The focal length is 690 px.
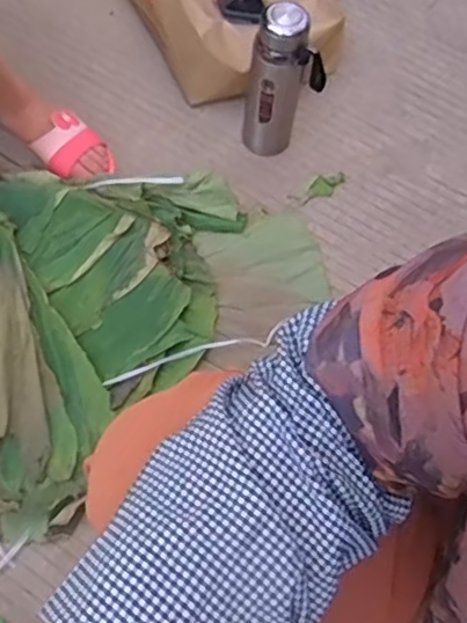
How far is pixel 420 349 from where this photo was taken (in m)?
0.305

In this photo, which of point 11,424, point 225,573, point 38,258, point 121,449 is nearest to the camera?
point 225,573

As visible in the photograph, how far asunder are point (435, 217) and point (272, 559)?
0.888 m

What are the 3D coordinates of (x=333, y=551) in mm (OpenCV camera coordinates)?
(50, 120, 344)

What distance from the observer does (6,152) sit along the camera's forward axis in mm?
1135

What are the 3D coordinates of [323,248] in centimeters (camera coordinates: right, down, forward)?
(13.9, -9.7, 107.1)

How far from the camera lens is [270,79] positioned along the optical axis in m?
1.012

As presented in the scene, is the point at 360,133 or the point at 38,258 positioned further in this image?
the point at 360,133

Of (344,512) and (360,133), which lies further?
(360,133)

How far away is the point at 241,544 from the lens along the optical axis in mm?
332

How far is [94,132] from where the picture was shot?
113.1 cm

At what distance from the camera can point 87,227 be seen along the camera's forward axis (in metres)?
1.002

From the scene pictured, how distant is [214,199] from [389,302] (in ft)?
2.546

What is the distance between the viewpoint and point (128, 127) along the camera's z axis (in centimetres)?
117.1

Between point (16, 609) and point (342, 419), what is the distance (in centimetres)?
64.9

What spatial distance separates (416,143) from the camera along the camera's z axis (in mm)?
1198

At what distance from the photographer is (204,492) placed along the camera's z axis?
0.339 meters

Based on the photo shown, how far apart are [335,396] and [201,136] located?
0.918 meters

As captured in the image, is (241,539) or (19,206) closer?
(241,539)

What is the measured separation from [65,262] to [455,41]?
861 millimetres

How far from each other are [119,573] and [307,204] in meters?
0.866

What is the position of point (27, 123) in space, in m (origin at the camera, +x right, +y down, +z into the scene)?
(-0.322, -0.294, 1.057)

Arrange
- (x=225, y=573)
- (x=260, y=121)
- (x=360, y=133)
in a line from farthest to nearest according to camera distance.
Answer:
(x=360, y=133), (x=260, y=121), (x=225, y=573)
